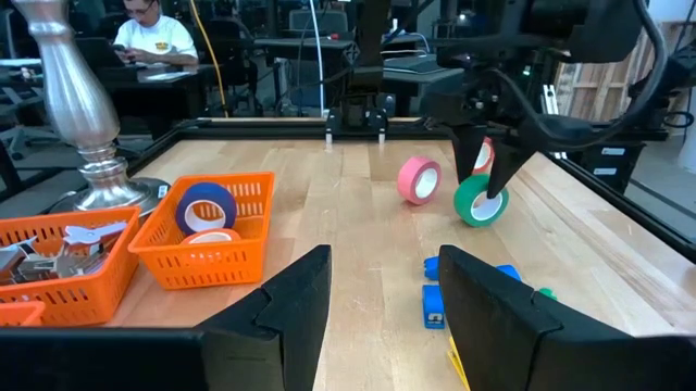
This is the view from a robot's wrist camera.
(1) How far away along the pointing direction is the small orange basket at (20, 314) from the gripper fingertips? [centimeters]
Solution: 10.1 centimeters.
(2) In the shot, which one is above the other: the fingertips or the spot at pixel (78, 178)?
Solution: The spot at pixel (78, 178).
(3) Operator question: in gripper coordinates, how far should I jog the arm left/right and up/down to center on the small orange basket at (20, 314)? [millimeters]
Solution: Left by 238 millimeters, down by 101 millimeters.
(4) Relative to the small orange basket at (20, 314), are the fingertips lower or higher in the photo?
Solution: Higher.
